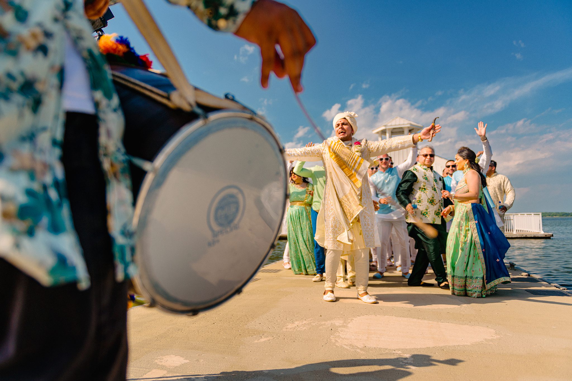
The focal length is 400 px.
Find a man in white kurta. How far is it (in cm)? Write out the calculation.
Location: (349, 198)
Edges: (333, 300), (354, 114)
Apparent size = √((354 - 333)² + (300 - 114)²) = 187 px
Physical size ≈ 158.5 cm
Distance = focal length · physical size / apparent size = 400 · 158.5 / 187 = 339.0 cm
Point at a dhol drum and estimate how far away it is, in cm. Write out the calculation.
Location: (198, 192)
Edges: (167, 78), (218, 304)
Apparent size = √((218 - 167)² + (304 - 78)²) = 232 px
Physical size ≈ 52.7 cm
Distance = focal length · physical size / apparent size = 400 · 52.7 / 232 = 90.9 cm
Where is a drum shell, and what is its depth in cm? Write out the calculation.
Location: (155, 148)
Edges: (140, 69), (228, 299)
Apparent size = √((228 - 140)² + (299 - 69)²) = 246 px
Physical size ≈ 53.8 cm
Distance = focal length · physical size / apparent size = 400 · 53.8 / 246 = 87.5 cm
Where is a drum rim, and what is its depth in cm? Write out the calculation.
Location: (151, 179)
Edges: (168, 311), (224, 109)
Apparent size = √((224 - 168)² + (311 - 109)²) = 210 px
Physical size ≈ 43.8 cm
Distance = focal length · physical size / apparent size = 400 · 43.8 / 210 = 83.4 cm
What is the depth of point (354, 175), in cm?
336.3
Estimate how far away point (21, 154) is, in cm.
70.3
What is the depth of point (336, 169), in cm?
340.3
